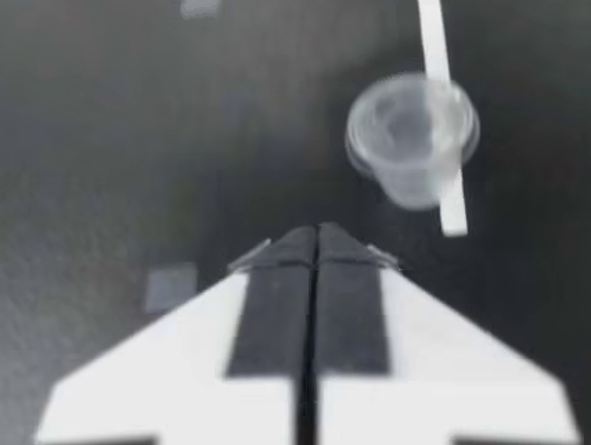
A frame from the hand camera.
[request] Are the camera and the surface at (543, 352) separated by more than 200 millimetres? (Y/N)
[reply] Y
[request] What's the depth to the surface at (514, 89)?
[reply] 359 millimetres
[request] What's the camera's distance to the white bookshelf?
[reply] Not in this picture
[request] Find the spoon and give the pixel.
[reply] No spoon in view
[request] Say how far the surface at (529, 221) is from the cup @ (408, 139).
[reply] 54 millimetres
